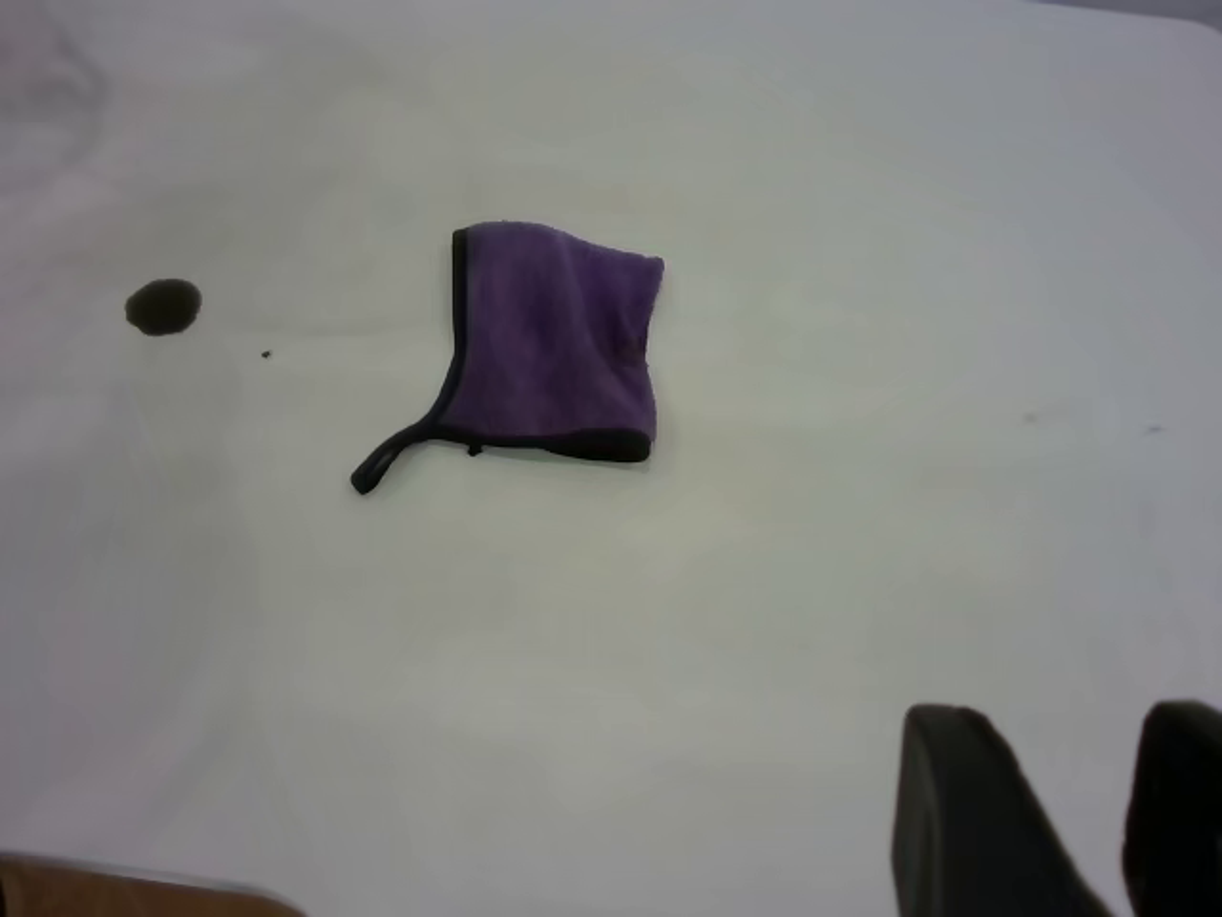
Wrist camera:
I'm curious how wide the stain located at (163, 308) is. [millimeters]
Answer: about 37 mm
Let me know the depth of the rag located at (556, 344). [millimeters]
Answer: about 569 mm
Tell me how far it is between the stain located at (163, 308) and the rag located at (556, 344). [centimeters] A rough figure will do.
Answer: about 20 cm
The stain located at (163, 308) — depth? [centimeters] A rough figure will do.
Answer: about 59 cm
